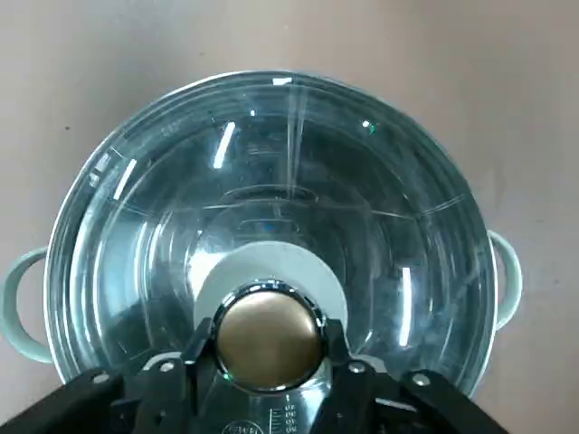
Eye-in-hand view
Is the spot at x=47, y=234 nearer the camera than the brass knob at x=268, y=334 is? no
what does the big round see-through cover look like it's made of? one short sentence It looks like it's made of clear glass.
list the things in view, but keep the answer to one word cookware
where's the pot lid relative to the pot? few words on top of the pot
